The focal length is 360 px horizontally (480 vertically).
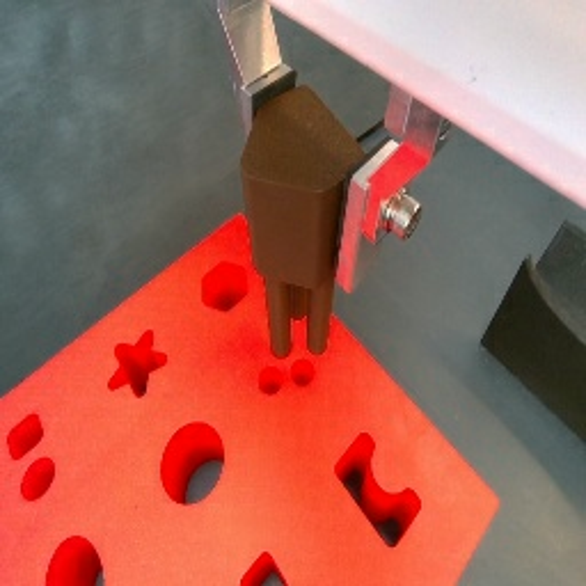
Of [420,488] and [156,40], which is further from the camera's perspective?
[156,40]

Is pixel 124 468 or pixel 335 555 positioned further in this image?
pixel 124 468

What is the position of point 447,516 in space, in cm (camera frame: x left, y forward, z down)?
(-8.3, 18.2, 8.5)

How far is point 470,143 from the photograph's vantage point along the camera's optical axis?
409mm

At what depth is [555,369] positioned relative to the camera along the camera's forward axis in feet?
0.790

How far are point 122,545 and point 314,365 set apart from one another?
0.421 feet

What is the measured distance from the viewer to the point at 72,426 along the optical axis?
0.704 ft

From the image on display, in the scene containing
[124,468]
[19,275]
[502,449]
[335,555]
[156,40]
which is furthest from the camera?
[156,40]

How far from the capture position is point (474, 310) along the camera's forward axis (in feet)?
0.987

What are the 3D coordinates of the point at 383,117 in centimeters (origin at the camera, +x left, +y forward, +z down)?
(-11.5, 42.2, -15.8)

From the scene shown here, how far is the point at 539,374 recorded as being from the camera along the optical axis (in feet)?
0.828

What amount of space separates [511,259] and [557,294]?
0.042m

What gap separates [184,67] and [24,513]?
282 millimetres

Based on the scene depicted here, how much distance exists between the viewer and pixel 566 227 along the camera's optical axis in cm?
29.4

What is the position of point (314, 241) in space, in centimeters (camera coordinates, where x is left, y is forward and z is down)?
(-1.0, 12.5, -1.4)

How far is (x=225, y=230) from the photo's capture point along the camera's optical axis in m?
0.287

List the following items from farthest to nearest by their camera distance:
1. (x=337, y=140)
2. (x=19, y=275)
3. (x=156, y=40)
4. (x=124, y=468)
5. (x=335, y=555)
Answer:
(x=156, y=40) > (x=19, y=275) > (x=124, y=468) > (x=335, y=555) > (x=337, y=140)

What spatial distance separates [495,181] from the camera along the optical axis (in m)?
0.375

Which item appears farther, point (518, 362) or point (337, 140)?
point (518, 362)

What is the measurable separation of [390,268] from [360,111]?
16.2cm

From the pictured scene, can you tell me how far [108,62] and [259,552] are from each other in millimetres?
303

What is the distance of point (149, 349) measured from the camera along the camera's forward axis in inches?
9.77
